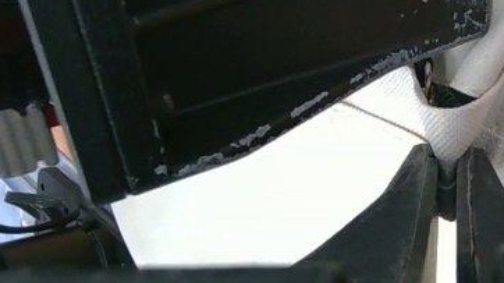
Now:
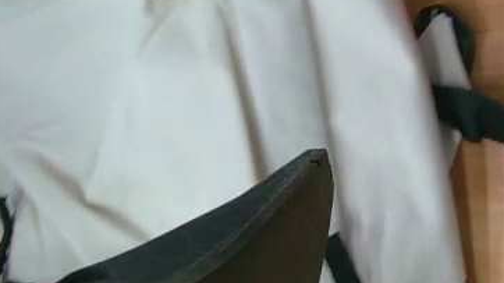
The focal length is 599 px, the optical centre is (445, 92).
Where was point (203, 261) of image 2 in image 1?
on the gripper
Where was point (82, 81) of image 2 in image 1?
out of view
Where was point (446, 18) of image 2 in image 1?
out of view
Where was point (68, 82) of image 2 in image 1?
out of view
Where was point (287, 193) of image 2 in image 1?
on the gripper
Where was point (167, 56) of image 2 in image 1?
out of view
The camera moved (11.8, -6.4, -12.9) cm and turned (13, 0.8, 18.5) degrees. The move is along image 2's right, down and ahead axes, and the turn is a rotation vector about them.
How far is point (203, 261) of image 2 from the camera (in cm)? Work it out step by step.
Match in image 1: it moves with the camera, so can't triangulate
Estimated depth: about 8.0 cm
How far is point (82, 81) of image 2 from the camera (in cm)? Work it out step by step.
Match in image 1: out of view, so can't triangulate
Estimated depth: about 30.6 cm
